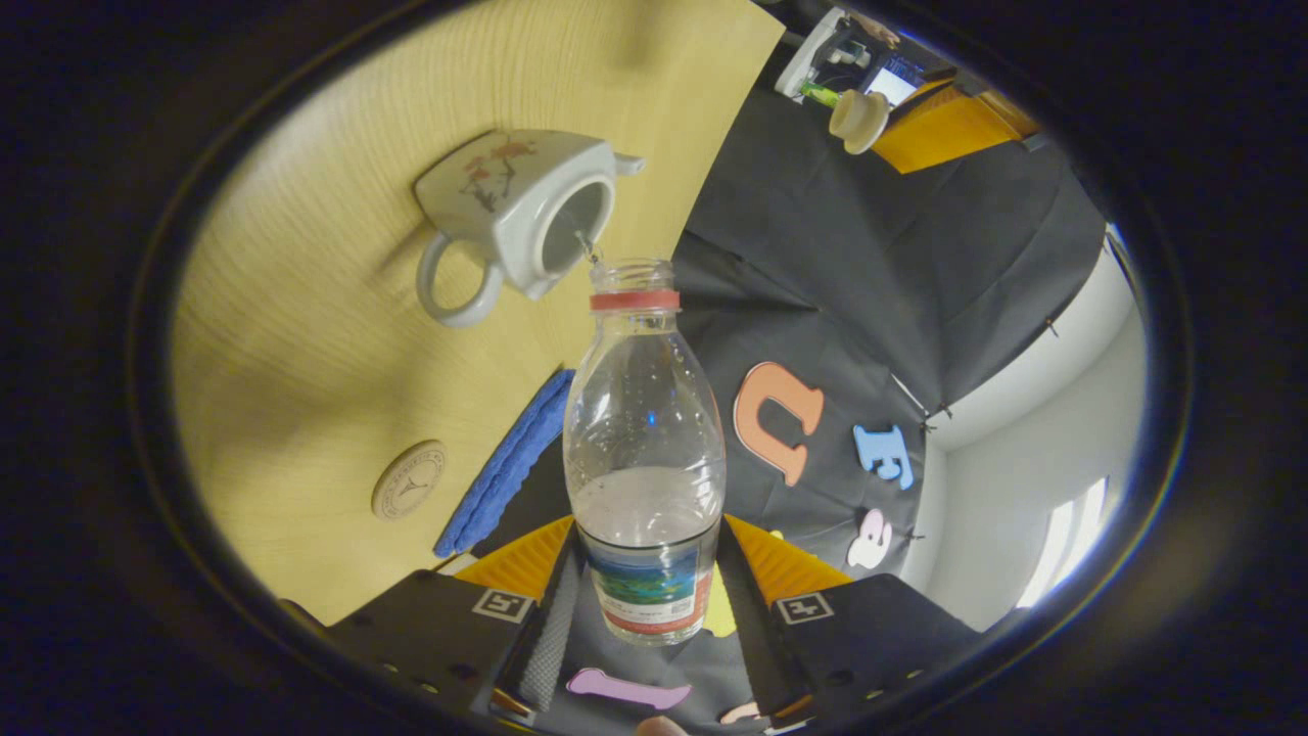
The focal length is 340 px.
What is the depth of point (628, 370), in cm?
10.2
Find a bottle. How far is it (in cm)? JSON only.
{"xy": [642, 425], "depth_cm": 10.0}
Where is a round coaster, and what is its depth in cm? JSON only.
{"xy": [406, 484], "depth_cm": 21.8}
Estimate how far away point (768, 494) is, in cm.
73.6
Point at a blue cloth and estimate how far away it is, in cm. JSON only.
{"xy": [511, 456], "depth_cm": 38.5}
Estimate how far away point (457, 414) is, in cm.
25.0
